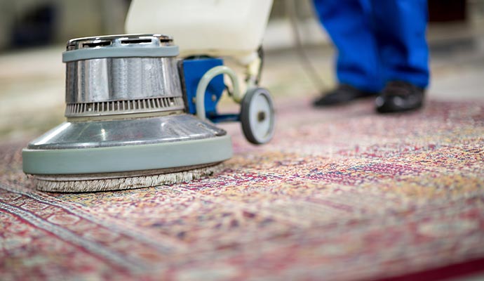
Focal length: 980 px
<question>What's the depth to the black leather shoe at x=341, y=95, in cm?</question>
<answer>340.9</answer>
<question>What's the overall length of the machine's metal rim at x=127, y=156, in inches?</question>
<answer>16.8</answer>
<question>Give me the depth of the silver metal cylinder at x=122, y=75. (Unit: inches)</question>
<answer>81.5</answer>
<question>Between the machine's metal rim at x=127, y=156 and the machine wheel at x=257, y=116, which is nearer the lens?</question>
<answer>machine's metal rim</answer>
